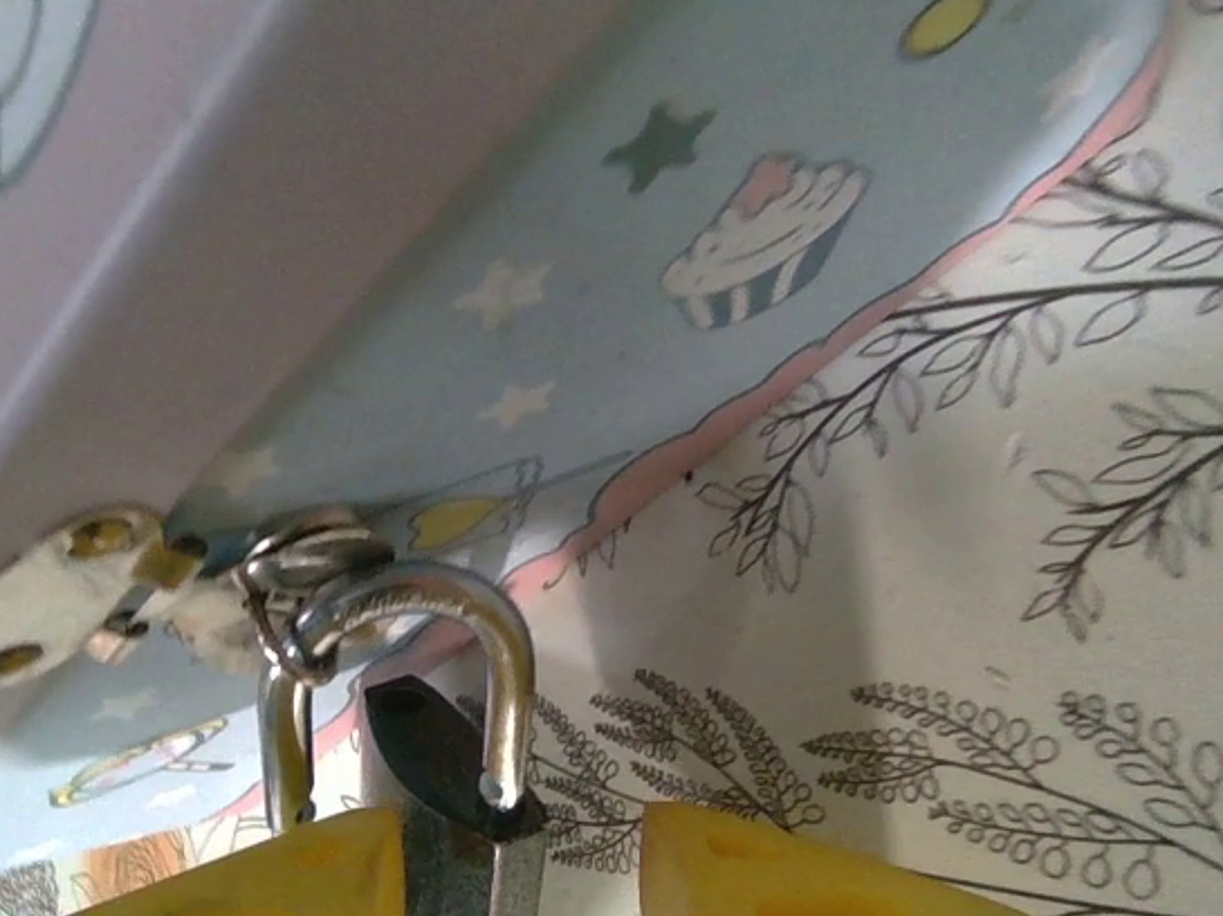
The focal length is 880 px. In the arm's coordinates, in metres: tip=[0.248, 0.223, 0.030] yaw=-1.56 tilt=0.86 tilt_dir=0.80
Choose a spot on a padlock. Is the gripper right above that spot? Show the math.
Padlock: pixel (472, 854)
Going straight down, the gripper lands at: (522, 849)
Error right in the picture: about -0.005 m
Error up in the picture: about -0.001 m
Picture right, in the arm's axes = (cos(yaw), sin(yaw)) = (cos(-1.56), sin(-1.56)) = (0.011, -1.000)
Picture up, in the arm's axes = (-sin(yaw), cos(yaw)) = (1.000, 0.011)
Move = error right * picture right + error up * picture up = -0.005 * (0.011, -1.000) + (-0.001) * (1.000, 0.011) = (-0.001, 0.005) m
Goal = tip + move = (0.248, 0.223) + (-0.001, 0.005) = (0.247, 0.228) m
Distance to move = sqrt((-0.001)^2 + 0.005^2) = 0.005 m
Lined up (within 0.02 m)? 0.005 < 0.02, so yes
